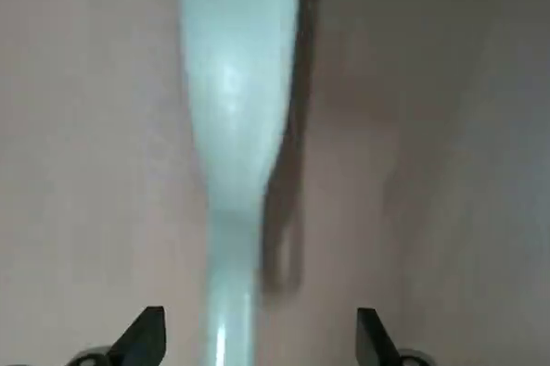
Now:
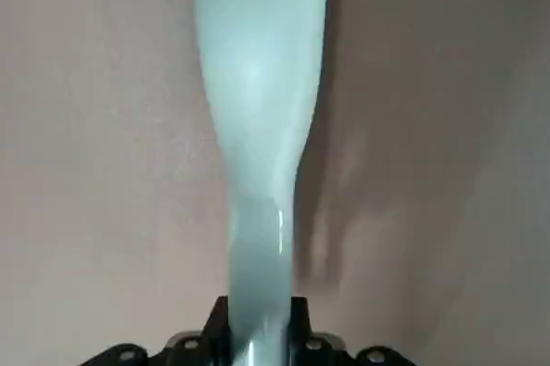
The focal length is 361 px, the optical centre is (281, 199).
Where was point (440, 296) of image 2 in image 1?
[402, 299]
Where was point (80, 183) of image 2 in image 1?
[71, 199]
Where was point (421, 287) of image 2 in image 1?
[385, 291]
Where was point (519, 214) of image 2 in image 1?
[466, 224]
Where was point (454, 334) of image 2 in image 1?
[417, 333]
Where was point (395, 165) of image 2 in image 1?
[358, 182]
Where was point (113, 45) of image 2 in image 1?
[106, 77]
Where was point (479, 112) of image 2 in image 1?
[427, 137]
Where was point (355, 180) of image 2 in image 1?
[323, 195]
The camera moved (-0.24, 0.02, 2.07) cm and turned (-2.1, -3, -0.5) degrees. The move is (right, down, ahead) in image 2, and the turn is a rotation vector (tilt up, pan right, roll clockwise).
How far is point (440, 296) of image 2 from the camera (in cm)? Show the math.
Same point in image 1: (402, 299)
Lens distortion: small
With the camera's turn undone = (402, 299) rotated by (2.1, 3, 0.5) degrees = (421, 288)
Shift in x = 421 - 440 = -19 px
Pixels from centre = 421 - 281 = 140 px
Depth = (focal length * move right - pixels from centre * move ahead) / shift = (361 * (-0.24) - 140 * 2.07) / (-19) = (-86.64 - 289.8) / (-19) = -376.44 / (-19) = 19.8 cm
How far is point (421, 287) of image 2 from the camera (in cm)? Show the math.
Same point in image 1: (385, 291)
Lens distortion: small
With the camera's turn undone = (385, 291) rotated by (2.1, 3, 0.5) degrees = (404, 279)
Shift in x = 404 - 421 = -17 px
Pixels from centre = 404 - 281 = 123 px
Depth = (focal length * move right - pixels from centre * move ahead) / shift = (361 * (-0.24) - 123 * 2.07) / (-17) = (-86.64 - 254.61) / (-17) = -341.25 / (-17) = 20.1 cm
